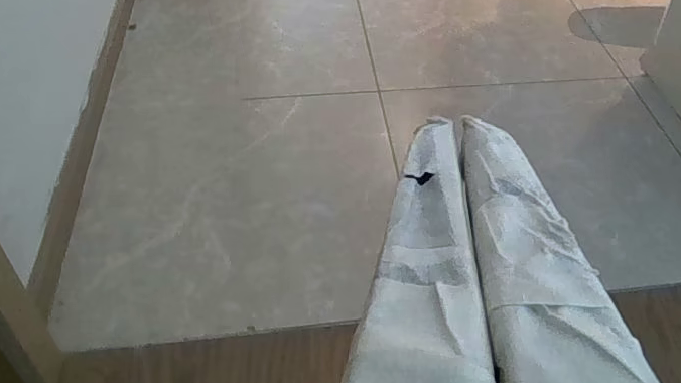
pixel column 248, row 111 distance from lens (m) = 1.43
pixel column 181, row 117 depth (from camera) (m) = 1.42
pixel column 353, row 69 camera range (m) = 1.55
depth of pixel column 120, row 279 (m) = 1.11
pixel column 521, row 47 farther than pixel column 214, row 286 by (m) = 0.51
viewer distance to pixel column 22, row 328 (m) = 0.88
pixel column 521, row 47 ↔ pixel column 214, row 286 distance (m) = 0.98
